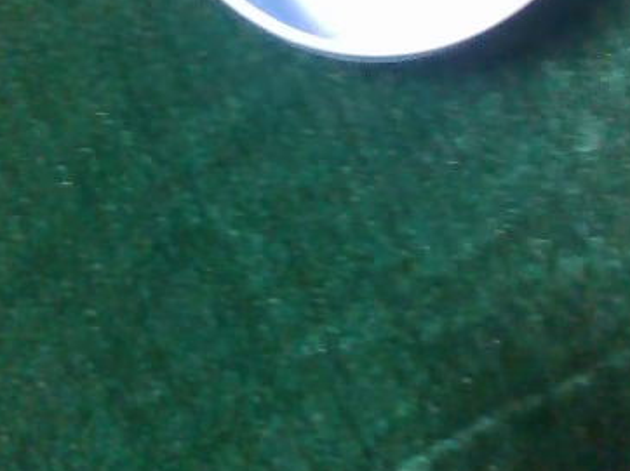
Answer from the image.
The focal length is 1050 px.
Need depth of the spot at x=378, y=444 from the camera. [meters]
0.283
What's the straight distance from the spot at x=578, y=150 over to the spot at x=218, y=249 (meters)?
0.101
Estimate the distance between the camera and the spot at x=578, y=150. [meters]
0.290
What is the depth value of the spot at x=307, y=207 (meters)?
0.288
